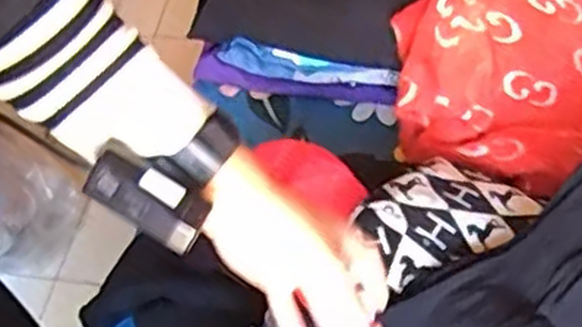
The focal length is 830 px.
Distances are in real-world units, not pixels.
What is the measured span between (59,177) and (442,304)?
95.9cm

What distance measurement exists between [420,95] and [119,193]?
19.44 inches

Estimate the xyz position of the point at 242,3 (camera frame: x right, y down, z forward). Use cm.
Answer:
(-5.8, -19.3, 100.0)

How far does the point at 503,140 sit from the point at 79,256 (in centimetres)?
93.2

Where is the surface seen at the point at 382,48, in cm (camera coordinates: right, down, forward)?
(10.6, -13.3, 94.7)

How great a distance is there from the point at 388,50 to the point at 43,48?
1.713ft

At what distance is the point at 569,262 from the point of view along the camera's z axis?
0.66 meters

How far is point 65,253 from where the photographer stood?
5.093ft

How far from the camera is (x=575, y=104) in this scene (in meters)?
0.92

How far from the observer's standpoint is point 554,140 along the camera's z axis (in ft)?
2.94

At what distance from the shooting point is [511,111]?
35.79 inches

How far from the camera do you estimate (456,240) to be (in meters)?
0.76

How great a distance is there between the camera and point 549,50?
916mm

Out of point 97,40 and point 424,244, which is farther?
point 424,244

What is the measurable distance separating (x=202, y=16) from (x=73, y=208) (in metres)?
0.62

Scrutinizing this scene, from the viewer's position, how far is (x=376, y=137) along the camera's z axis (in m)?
1.02

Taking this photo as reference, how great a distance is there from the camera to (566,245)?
0.67 m

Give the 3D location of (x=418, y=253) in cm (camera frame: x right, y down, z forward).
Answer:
(11.6, 8.1, 74.2)

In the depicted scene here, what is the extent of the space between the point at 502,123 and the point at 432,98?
8.5 cm
